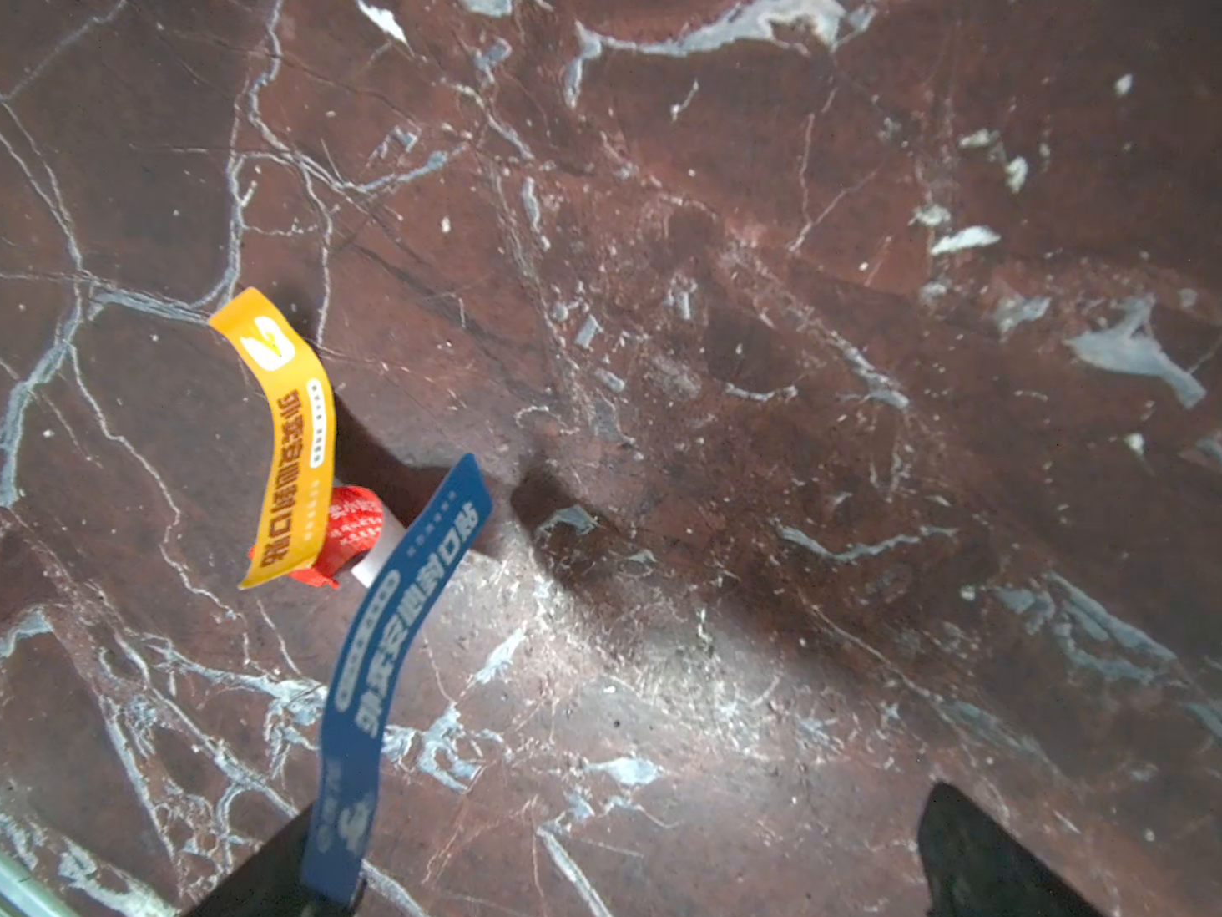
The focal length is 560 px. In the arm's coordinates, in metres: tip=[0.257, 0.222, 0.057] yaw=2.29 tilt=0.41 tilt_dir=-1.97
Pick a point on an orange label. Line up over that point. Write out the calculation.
Orange label: at (290, 373)
Spot straight below the gripper: (675, 689)
Offset right in the picture ~ -0.108 m
Offset up in the picture ~ 0.074 m
Picture right, in the arm's axes = (cos(yaw), sin(yaw)) = (cos(2.29), sin(2.29)) = (-0.659, 0.752)
Picture up, in the arm's axes = (-sin(yaw), cos(yaw)) = (-0.752, -0.659)
Move = offset right * picture right + offset up * picture up = -0.108 * (-0.659, 0.752) + 0.074 * (-0.752, -0.659) = (0.016, -0.130) m
Target = tip + move = (0.257, 0.222) + (0.016, -0.130) = (0.273, 0.092) m
Distance to move = sqrt(0.016**2 + (-0.130)**2) = 0.131 m
Lined up before the move (within 0.02 m)? 0.131 >= 0.02, so no
